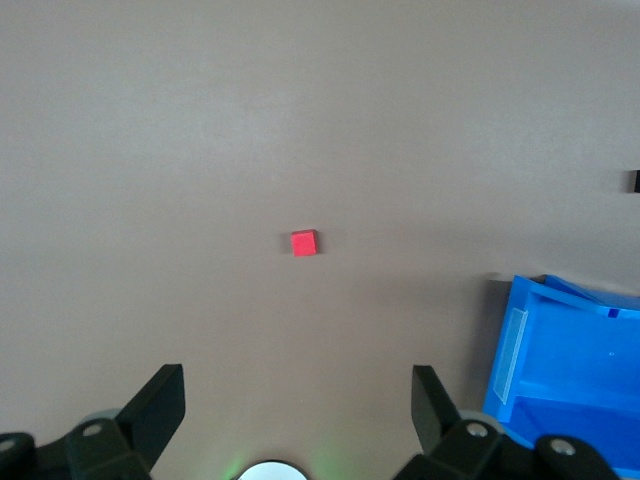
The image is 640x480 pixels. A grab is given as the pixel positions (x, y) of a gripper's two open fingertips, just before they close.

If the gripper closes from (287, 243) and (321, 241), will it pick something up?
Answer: Yes

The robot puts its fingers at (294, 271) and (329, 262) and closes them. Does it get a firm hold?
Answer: No

